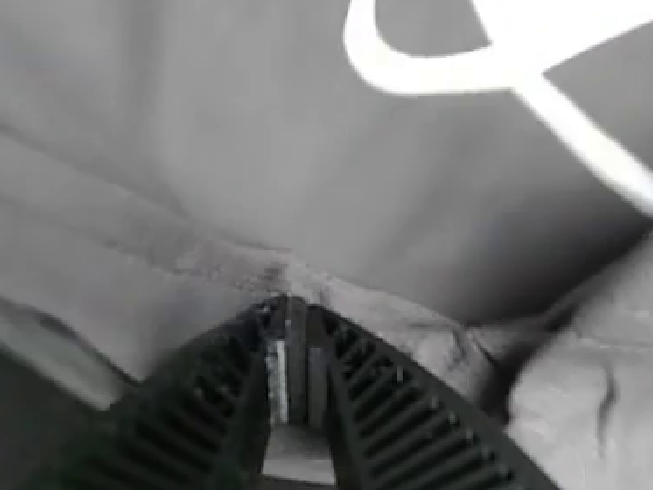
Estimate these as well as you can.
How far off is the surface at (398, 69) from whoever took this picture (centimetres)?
I'd estimate 14.3 cm.

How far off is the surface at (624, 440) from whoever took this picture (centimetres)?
I'd estimate 15.8 cm.

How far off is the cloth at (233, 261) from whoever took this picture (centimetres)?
I'd estimate 16.2 cm.

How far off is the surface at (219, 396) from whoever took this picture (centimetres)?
I'd estimate 11.0 cm.

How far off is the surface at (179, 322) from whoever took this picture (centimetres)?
I'd estimate 16.2 cm.

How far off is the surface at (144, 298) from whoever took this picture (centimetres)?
I'd estimate 16.2 cm.

